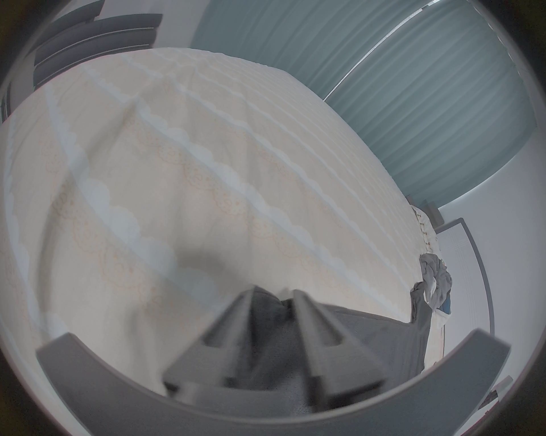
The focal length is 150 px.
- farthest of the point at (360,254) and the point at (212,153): point at (360,254)
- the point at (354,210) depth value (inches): 9
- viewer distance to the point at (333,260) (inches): 6
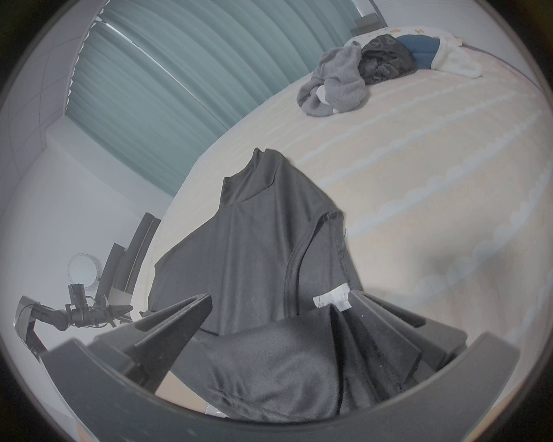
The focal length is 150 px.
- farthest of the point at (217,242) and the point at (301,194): point at (217,242)
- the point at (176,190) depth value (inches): 85
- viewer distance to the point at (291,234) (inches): 7
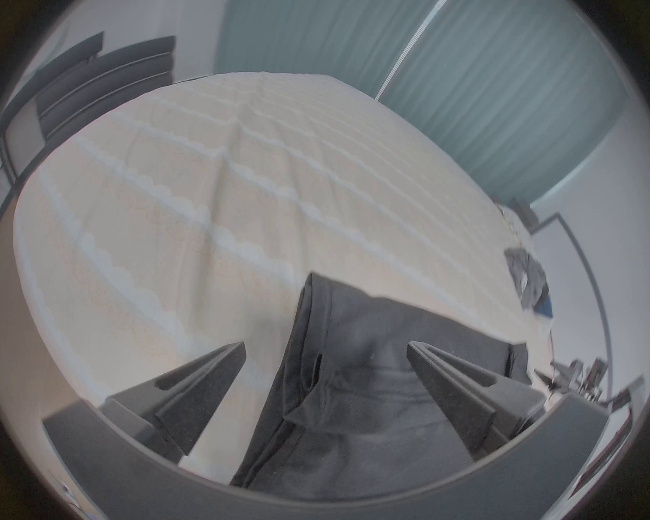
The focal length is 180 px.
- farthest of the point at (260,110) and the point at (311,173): point at (260,110)
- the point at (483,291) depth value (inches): 11
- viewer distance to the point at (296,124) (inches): 10
